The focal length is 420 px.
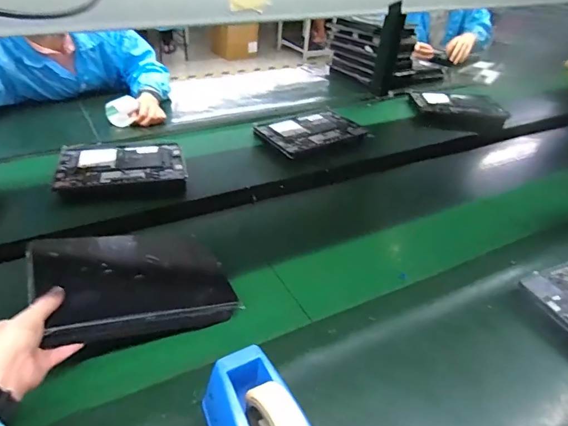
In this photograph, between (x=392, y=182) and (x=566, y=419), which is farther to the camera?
(x=392, y=182)

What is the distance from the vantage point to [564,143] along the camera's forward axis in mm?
1897

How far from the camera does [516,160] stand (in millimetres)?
2238

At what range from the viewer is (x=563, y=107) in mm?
1765

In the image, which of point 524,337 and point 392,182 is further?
point 392,182

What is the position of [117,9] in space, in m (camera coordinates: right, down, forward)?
(-0.102, -0.125, 0.243)

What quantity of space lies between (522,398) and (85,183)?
761 mm

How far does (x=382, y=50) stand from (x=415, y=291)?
33.62 inches

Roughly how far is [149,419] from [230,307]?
17.0 cm

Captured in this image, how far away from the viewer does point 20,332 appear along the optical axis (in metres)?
0.40

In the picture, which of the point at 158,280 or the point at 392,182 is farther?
the point at 392,182

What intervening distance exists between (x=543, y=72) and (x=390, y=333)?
1.72 m

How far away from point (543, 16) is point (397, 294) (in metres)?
1.73

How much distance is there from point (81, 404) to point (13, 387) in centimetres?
9.7

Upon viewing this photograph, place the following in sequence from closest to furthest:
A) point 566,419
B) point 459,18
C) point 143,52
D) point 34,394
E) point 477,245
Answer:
point 34,394
point 566,419
point 477,245
point 143,52
point 459,18

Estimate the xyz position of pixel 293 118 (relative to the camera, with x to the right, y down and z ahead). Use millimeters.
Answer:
(22, -252, 1104)

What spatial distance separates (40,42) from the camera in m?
1.03

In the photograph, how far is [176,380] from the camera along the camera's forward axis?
19.26 inches

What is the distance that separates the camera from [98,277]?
53.1cm

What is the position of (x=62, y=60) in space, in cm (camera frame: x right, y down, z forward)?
(-60.5, -41.5, 107.2)

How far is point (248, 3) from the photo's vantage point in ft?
0.95

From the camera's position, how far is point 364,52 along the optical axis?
1.39m

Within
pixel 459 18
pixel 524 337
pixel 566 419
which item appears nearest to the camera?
pixel 566 419
